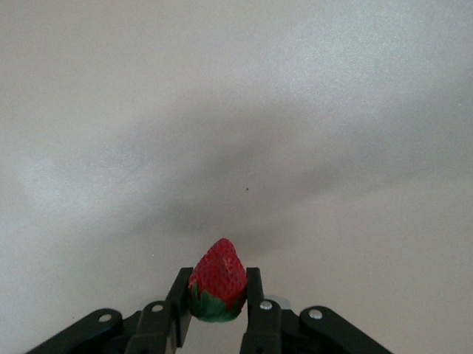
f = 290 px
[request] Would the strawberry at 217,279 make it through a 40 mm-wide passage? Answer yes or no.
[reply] yes
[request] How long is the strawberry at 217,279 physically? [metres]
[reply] approx. 0.040 m
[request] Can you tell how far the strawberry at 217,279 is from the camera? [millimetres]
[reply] approx. 133 mm
